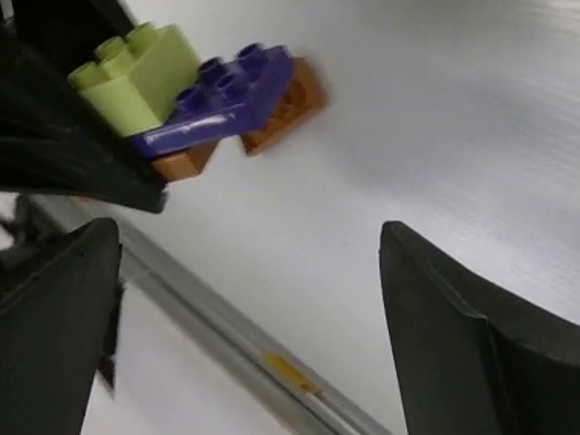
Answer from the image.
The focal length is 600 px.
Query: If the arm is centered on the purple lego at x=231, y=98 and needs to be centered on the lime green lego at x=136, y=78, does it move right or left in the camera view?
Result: Left
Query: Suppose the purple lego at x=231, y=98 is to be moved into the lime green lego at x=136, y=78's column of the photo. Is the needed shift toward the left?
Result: Yes
